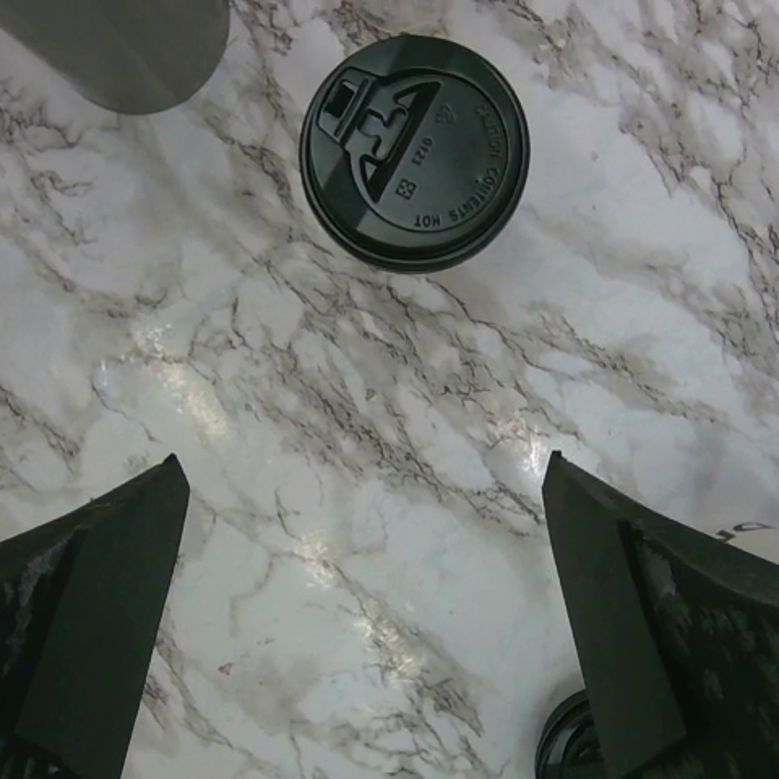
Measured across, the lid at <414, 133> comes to 0.09 meters.
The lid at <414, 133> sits 0.24 meters from the camera.
